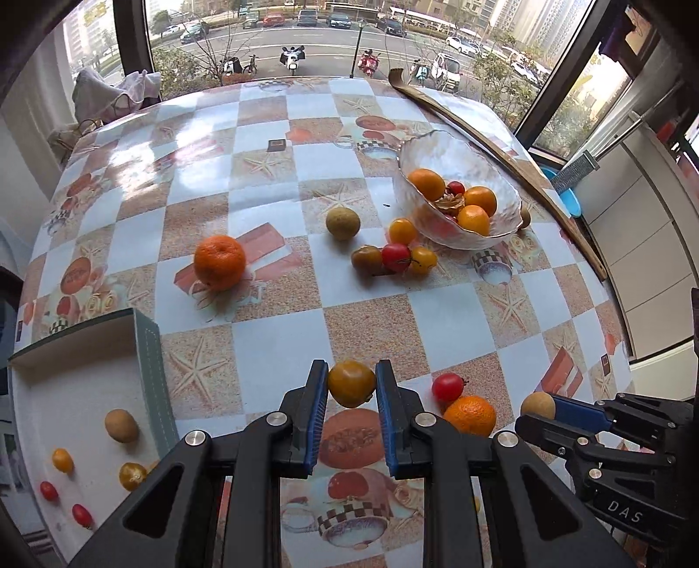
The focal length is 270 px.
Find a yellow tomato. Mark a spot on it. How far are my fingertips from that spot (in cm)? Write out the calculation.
Where the fingertips would meet: at (351, 368), depth ≈ 13.1 cm
Yellow tomato: at (423, 257), depth ≈ 20.1 cm
Forward = object depth - fingertip depth = 20.1 - 13.1 = 7.0 cm
Right of the fingertips ≈ 5.5 cm
Down from the fingertips ≈ -6.6 cm
Distance = √(forward² + right² + down²) = √(7.0² + 5.5² + (-6.6)²) = 11.1 cm
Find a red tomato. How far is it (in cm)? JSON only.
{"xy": [448, 387], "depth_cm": 16.6}
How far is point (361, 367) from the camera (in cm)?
11.5
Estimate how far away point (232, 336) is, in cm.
17.3
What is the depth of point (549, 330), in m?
0.217
